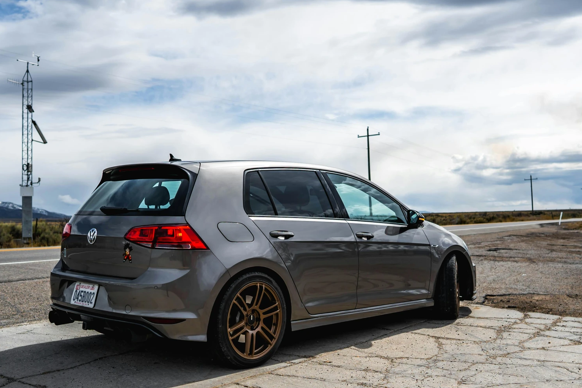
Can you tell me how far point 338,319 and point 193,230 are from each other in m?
1.73

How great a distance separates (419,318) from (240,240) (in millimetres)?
3030

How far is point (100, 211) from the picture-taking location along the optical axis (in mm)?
5198

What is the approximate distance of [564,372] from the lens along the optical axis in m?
4.88

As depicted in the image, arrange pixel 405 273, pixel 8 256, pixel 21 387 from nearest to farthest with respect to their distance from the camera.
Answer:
pixel 21 387
pixel 405 273
pixel 8 256

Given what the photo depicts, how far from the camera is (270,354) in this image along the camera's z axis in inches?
201

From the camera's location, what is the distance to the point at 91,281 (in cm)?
494

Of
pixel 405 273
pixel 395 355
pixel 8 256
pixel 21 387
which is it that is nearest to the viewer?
pixel 21 387

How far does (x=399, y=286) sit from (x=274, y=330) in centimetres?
172

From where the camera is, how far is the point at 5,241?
2392cm

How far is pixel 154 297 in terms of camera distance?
4572 millimetres

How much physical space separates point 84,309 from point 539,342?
4030 mm

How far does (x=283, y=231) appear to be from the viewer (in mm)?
5249

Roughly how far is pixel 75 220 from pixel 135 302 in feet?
3.82

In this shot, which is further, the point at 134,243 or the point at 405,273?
the point at 405,273

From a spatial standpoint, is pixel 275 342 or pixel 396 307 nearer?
pixel 275 342

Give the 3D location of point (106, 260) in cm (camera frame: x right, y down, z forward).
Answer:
(-141, 50, 492)

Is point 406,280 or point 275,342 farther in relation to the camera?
point 406,280

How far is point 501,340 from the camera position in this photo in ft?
19.8

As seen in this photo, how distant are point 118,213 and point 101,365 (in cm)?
119

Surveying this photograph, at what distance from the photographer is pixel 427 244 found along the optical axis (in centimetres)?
678

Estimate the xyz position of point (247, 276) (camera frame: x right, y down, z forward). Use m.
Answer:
(-0.33, 0.63, 4.91)

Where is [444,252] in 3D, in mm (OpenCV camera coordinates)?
(1674, 635, 7009)
